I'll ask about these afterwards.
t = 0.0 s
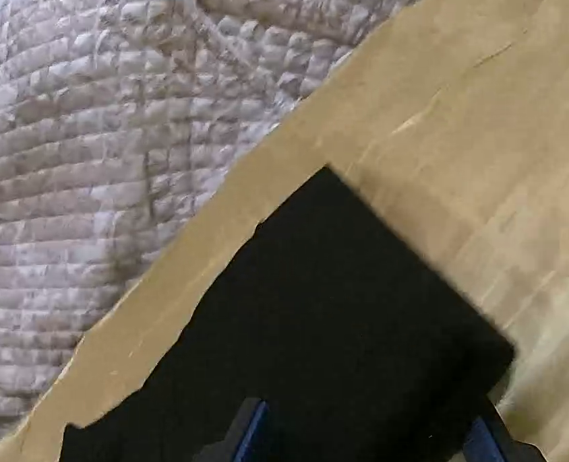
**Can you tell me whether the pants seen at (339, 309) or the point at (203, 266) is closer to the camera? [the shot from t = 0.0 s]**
The pants seen at (339, 309)

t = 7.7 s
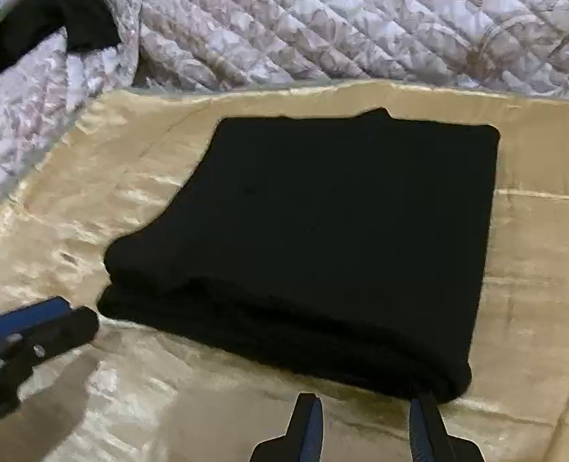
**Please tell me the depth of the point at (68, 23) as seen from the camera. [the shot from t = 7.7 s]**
Approx. 50.9 cm

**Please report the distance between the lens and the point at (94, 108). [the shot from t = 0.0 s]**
Approx. 47.7 cm

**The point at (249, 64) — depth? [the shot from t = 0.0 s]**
Approx. 51.6 cm

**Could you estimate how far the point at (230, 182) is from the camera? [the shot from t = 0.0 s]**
Approx. 46.8 cm

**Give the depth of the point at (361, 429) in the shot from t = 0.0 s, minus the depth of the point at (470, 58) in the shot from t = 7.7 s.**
-26.9 cm

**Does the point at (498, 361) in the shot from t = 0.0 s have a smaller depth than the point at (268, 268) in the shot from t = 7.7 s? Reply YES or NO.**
YES

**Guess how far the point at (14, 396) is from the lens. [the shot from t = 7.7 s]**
Approx. 12.6 cm

